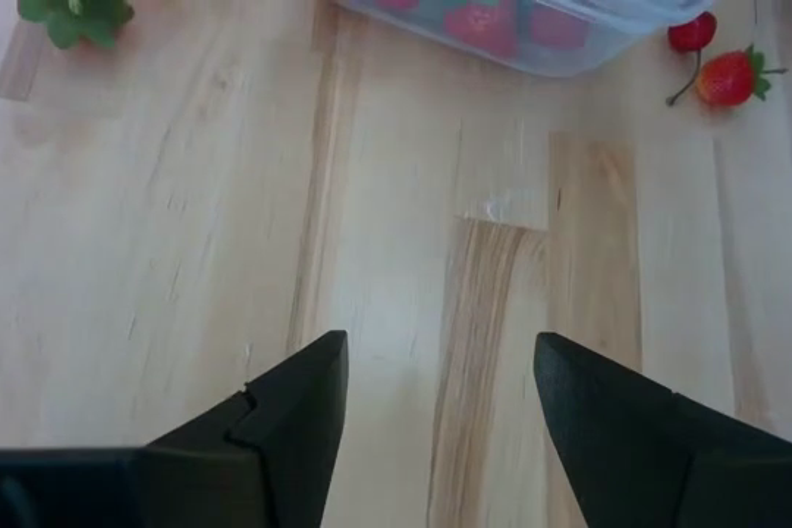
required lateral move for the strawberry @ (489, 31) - Right
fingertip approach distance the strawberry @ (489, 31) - 12.2 cm
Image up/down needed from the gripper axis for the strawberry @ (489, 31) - Up
